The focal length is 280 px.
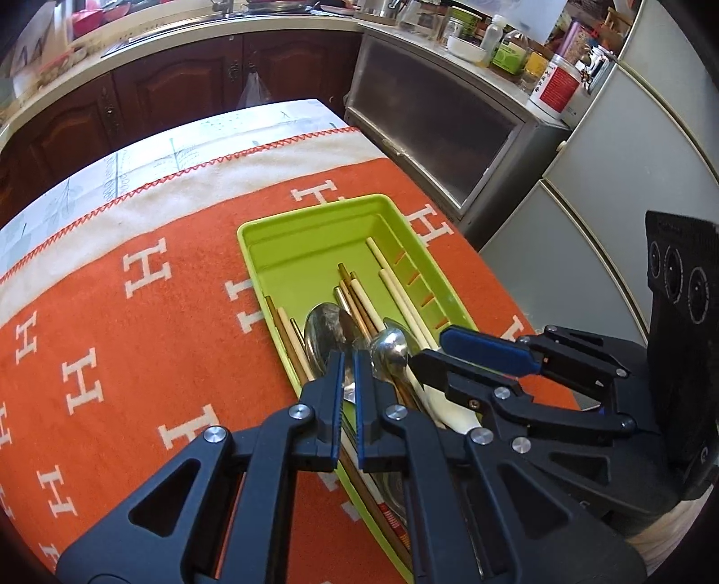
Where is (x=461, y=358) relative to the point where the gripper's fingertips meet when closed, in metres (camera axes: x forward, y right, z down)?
(0.010, 0.061, 0.007)

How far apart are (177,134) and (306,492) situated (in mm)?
425

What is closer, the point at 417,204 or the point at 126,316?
the point at 126,316

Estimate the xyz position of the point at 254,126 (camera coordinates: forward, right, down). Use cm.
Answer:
(31.5, -13.3, -21.1)

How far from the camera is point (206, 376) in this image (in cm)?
16.0

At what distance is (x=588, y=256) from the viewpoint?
1.356 ft

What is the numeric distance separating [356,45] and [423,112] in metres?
0.375

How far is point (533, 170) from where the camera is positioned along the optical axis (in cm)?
49.9

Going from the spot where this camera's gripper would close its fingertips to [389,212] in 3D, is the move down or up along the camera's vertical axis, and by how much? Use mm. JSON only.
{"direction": "up", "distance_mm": 90}

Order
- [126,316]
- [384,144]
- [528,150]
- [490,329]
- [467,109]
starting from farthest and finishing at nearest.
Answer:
[384,144] → [467,109] → [528,150] → [490,329] → [126,316]

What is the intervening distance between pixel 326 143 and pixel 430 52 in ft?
1.515

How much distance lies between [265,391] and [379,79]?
2.832 feet

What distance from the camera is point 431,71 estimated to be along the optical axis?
524 mm

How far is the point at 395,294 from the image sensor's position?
0.215 metres

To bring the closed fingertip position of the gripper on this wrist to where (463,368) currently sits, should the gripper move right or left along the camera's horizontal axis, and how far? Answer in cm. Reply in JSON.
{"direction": "right", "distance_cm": 5.0}

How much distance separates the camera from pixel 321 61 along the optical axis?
66.7 cm

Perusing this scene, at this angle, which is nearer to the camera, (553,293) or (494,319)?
(494,319)

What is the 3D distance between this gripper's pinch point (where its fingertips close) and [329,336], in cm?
3.3

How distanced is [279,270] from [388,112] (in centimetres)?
72.2

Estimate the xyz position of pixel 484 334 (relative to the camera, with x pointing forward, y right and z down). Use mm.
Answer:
(136, 71, 28)

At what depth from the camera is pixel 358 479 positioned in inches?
5.54

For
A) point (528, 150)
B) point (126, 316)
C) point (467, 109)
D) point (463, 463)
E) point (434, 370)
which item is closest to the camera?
point (463, 463)

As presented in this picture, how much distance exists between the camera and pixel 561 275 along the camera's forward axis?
485mm

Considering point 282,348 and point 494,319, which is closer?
point 282,348

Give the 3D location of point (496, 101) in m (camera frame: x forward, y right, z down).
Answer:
(0.434, 0.305, -0.383)

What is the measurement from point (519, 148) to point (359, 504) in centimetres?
63.0

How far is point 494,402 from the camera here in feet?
0.284
